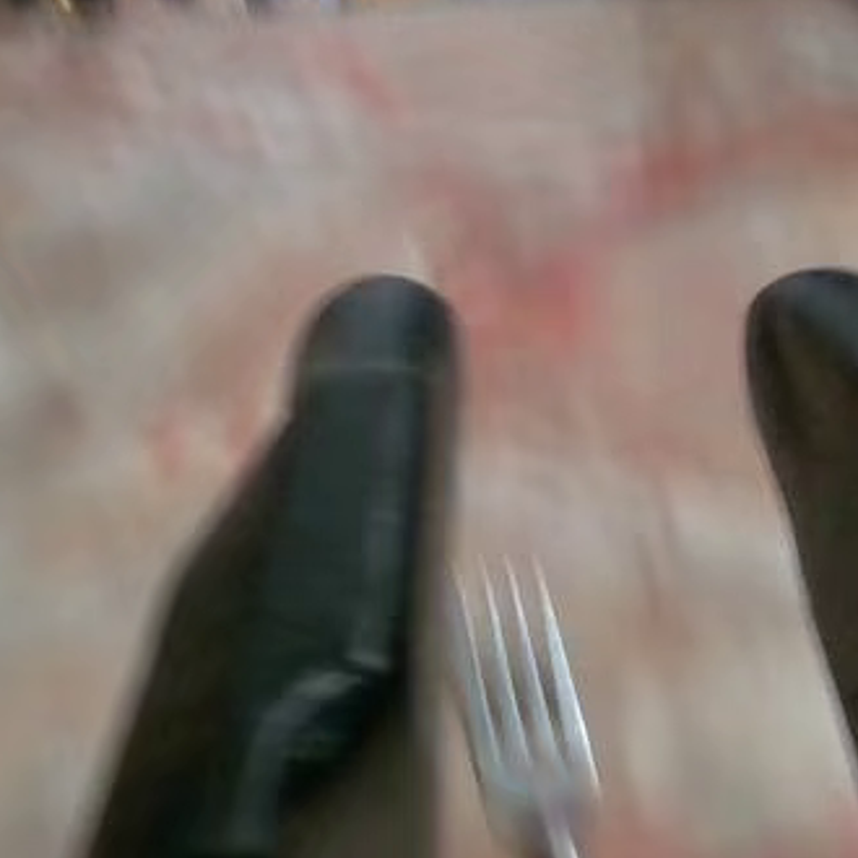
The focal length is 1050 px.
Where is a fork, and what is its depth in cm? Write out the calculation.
Position in the image: (521, 729)
Edge pixels: (474, 775), (590, 748)
Apparent size = √((590 − 474)² + (775 − 748)²) = 119 px
Physical size ≈ 2.6 cm
Distance = focal length × physical size / apparent size = 1050 × 2.6 / 119 = 22.9 cm
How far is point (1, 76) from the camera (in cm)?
78.2
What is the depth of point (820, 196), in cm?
48.7
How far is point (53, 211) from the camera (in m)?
0.505
